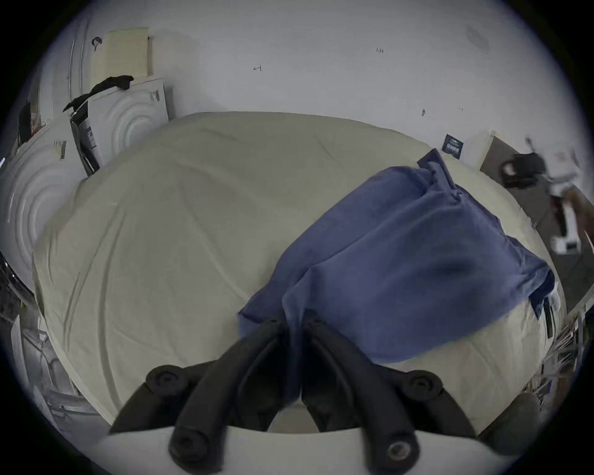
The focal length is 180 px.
### At what distance from the camera does the surface at <361, 333> appear?
Approx. 115 mm.

### Please determine how far apart the surface at <330, 160> and the surface at <229, 187> are.
Approx. 200 mm.

### Work out how far the surface at <330, 160> is from the camera's viewpoint.
Approx. 317 mm.

### Quick one: depth of the surface at <229, 187>?
Approx. 230 mm.

### I'm trying to figure out if the surface at <358, 101> or the surface at <292, 375> is closer to the camera. Which?
The surface at <292, 375>.

